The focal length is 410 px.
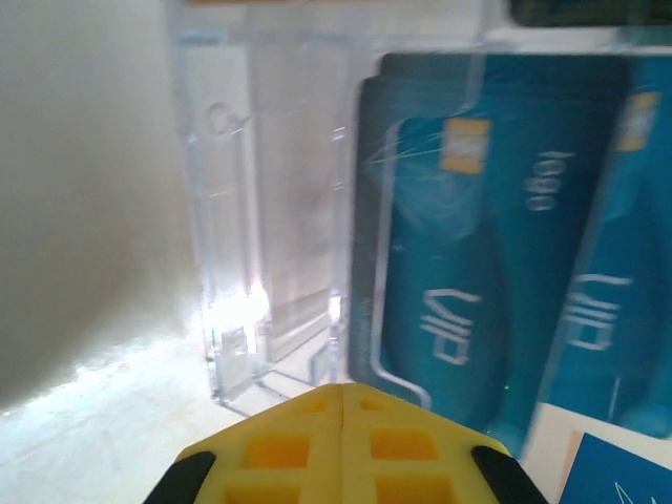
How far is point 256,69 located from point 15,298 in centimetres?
7.1

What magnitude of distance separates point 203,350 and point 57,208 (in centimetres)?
5.4

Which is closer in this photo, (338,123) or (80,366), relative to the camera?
(80,366)

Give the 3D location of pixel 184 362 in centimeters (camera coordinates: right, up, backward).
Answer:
(-4.0, -2.9, -10.8)

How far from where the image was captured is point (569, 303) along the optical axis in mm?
93

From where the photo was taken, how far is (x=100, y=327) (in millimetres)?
87

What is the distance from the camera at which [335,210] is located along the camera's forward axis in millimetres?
146

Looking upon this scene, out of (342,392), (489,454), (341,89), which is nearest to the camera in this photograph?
(489,454)

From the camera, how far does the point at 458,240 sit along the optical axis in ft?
0.319

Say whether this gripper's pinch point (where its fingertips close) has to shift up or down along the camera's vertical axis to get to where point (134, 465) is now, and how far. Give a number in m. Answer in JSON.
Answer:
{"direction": "down", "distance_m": 0.020}

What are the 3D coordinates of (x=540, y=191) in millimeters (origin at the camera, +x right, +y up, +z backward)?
(43, 13, -86)

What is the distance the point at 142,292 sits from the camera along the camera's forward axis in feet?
0.306

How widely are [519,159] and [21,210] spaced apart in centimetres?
9.4

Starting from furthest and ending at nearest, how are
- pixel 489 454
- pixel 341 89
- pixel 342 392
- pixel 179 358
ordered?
1. pixel 341 89
2. pixel 179 358
3. pixel 342 392
4. pixel 489 454

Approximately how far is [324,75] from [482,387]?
98 mm

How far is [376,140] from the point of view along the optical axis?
0.096 meters

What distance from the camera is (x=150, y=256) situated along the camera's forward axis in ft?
0.304

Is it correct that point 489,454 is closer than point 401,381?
Yes

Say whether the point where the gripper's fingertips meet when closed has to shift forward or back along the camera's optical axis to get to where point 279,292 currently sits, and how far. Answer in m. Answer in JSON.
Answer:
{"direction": "forward", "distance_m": 0.039}

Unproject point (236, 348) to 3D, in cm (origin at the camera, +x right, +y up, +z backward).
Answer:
(-3.0, -2.9, -12.3)

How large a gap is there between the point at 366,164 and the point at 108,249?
0.060 metres

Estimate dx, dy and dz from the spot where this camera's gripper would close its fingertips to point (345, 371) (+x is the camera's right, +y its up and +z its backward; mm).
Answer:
(1, -2, -33)

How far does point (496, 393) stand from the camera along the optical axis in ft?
0.345

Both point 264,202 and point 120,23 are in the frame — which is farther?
point 264,202

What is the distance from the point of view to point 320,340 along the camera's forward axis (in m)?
0.162

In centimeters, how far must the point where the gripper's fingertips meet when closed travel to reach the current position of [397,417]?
2.3

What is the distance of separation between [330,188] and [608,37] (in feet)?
0.275
